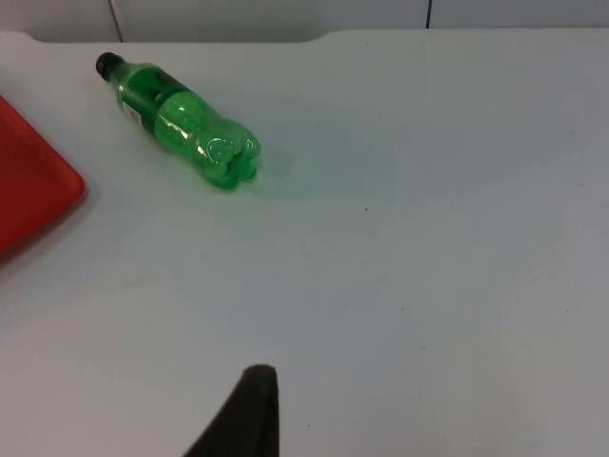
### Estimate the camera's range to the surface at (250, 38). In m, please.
~0.758 m

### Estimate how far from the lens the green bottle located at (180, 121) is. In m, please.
~0.544 m

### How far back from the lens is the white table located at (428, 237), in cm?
~50.8 cm

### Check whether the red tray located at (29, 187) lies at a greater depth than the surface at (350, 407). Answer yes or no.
Yes

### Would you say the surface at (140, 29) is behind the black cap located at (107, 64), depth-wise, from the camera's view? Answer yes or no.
Yes

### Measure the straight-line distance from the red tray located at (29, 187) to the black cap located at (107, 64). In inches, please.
~6.4 in

